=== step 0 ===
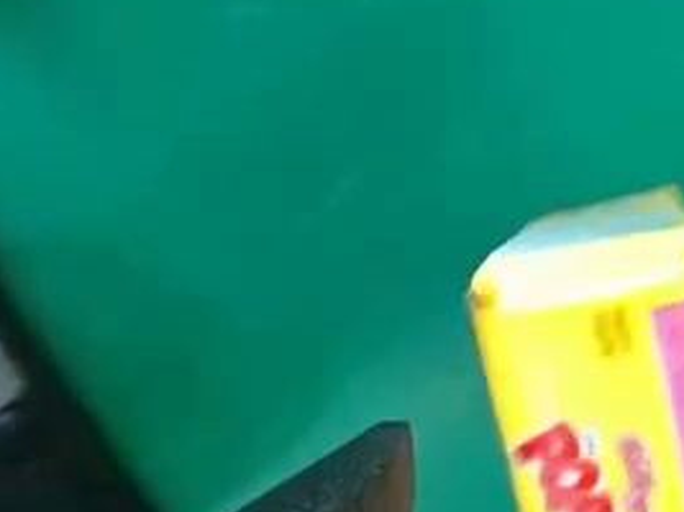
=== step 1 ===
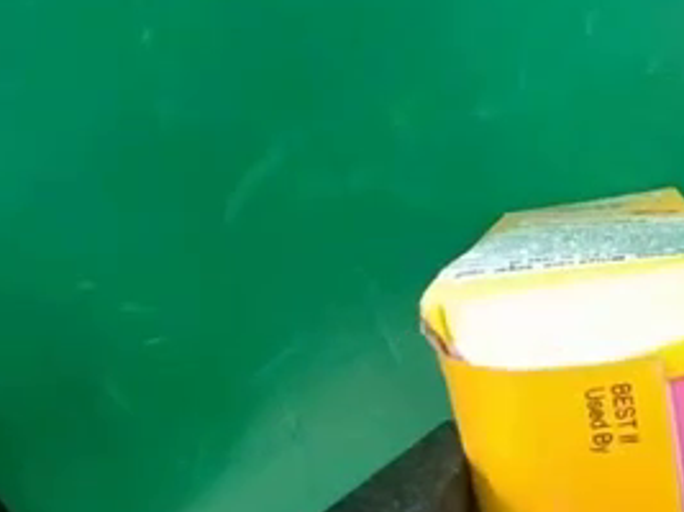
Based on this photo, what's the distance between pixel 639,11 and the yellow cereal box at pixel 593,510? 14.1 cm.
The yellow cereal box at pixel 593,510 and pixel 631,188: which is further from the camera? Pixel 631,188.
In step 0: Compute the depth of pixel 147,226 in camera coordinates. 27.5 cm.
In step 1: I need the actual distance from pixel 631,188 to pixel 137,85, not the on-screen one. 12.1 cm.
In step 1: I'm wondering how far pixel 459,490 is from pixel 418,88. 13.0 cm.
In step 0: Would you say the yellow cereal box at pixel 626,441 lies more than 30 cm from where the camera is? No.
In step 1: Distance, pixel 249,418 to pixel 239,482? 1.8 cm.
